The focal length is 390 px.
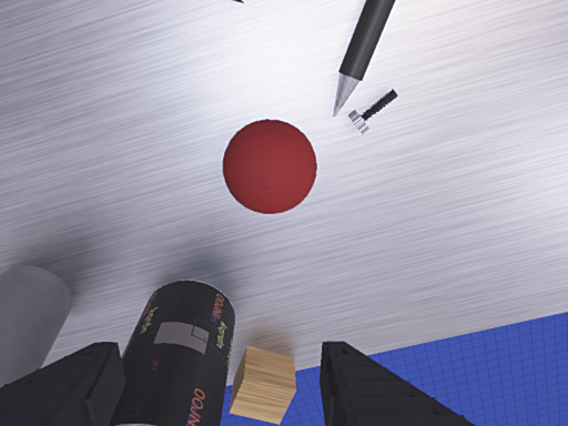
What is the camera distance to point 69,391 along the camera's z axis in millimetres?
85

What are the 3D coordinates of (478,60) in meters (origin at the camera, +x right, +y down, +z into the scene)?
(0.111, -0.087, 0.225)

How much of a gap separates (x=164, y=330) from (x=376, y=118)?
0.18 meters

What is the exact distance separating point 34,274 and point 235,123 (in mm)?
174

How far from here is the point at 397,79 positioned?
0.23 m

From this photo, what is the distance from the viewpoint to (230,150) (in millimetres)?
206

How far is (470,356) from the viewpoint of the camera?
0.32m

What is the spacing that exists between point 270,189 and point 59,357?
0.24 meters

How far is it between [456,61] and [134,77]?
184mm

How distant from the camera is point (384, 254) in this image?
0.911 feet

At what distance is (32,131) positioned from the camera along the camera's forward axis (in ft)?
0.78

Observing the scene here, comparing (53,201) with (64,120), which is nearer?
(64,120)

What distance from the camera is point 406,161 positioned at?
24.9 centimetres

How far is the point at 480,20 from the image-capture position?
0.710ft

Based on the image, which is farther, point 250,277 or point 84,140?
point 250,277

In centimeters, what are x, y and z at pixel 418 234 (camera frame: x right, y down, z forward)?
(9.3, 1.5, 27.2)

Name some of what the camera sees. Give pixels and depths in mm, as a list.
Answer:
- marker (362, 48): 208 mm
- block (263, 385): 284 mm
- bolt (372, 111): 227 mm
- can (178, 358): 213 mm
- ball (270, 166): 195 mm

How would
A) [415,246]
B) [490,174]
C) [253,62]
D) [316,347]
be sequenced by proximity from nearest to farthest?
[253,62]
[490,174]
[415,246]
[316,347]
